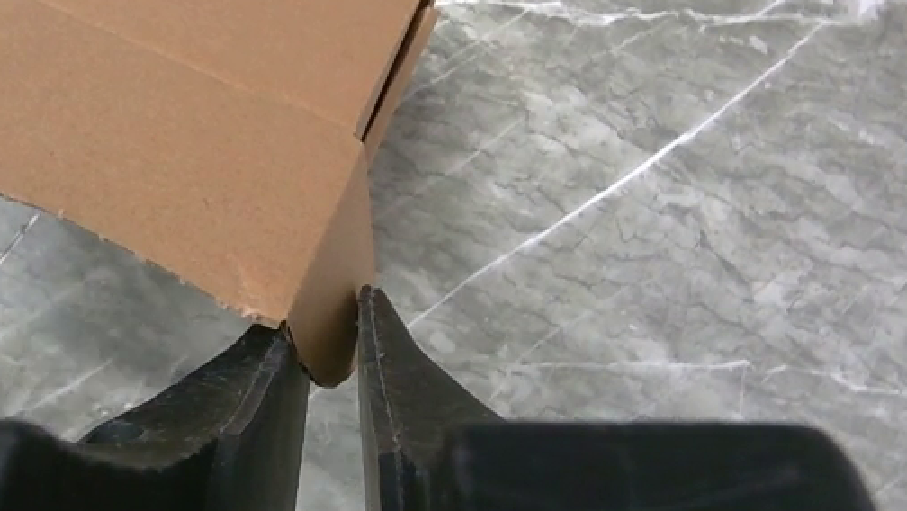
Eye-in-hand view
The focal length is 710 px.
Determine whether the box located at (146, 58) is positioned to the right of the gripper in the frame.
No
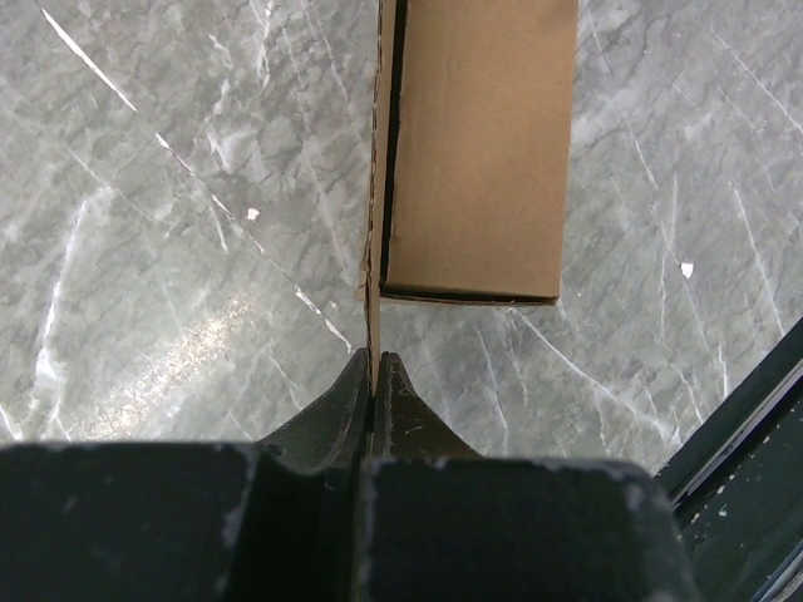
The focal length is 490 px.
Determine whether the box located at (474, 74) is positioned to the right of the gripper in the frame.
Yes
